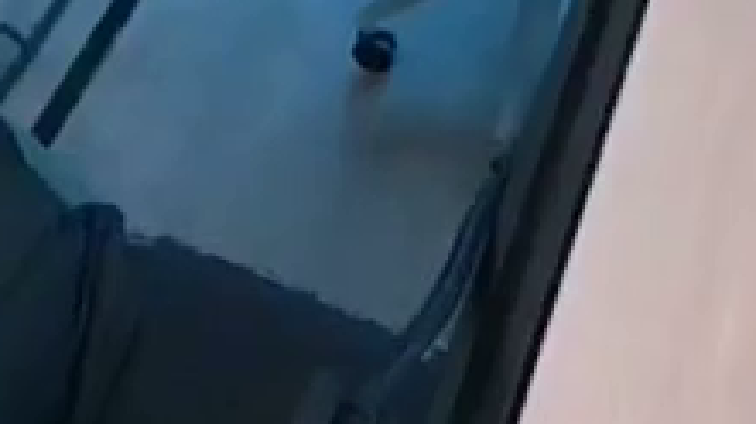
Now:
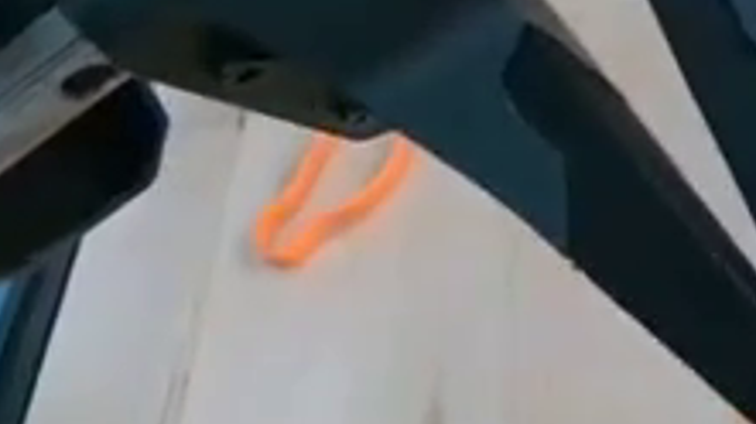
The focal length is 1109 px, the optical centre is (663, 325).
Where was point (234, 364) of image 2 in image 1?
out of view
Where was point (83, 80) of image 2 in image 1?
out of view
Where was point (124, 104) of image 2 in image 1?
out of view
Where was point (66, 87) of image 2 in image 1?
out of view
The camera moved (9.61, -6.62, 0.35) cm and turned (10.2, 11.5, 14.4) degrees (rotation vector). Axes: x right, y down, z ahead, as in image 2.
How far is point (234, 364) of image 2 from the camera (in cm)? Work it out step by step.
Same point in image 1: out of view, so can't triangulate
Estimated depth ≈ 28.8 cm
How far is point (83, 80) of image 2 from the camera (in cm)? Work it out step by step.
Same point in image 1: out of view, so can't triangulate
Estimated depth ≈ 12.0 cm
